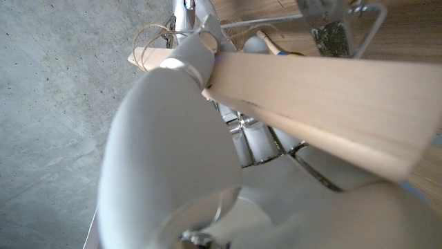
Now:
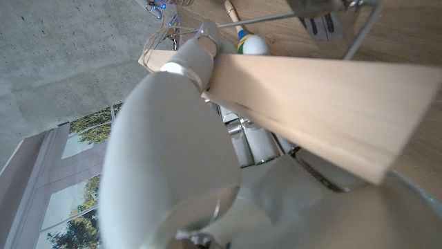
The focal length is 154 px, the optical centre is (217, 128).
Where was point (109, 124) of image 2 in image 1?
hidden
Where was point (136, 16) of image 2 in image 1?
hidden
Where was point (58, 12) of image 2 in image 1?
[122, 80]
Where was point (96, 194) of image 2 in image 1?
hidden
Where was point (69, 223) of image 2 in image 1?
out of view
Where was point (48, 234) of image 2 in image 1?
out of view
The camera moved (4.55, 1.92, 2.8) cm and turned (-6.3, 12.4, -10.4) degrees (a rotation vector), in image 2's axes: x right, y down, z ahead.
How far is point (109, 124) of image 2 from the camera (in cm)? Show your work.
Same point in image 1: hidden, so can't triangulate
Depth ~ 72.8 cm
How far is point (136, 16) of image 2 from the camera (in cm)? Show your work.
Same point in image 1: hidden, so can't triangulate
Depth ~ 72.3 cm
